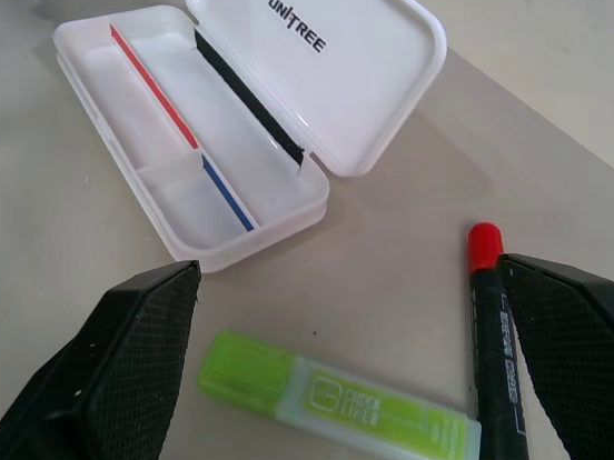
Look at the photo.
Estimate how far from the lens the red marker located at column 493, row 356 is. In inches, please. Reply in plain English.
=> Close to 7.7 inches.
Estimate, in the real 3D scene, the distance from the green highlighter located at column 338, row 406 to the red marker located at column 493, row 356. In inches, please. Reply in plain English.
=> Around 2.9 inches.
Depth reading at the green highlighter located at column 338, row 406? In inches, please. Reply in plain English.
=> It's 7.1 inches away.
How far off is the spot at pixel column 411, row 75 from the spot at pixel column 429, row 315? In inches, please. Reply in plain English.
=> ~4.5 inches
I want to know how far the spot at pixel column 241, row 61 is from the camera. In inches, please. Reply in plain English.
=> 10.8 inches, roughly.
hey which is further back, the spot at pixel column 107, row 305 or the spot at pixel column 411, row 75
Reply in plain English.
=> The spot at pixel column 411, row 75, it's more distant.
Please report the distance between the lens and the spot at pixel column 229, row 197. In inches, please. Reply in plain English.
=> I'd estimate 9.1 inches.
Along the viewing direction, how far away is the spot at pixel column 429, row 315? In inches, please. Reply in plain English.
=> Estimated at 8.4 inches.
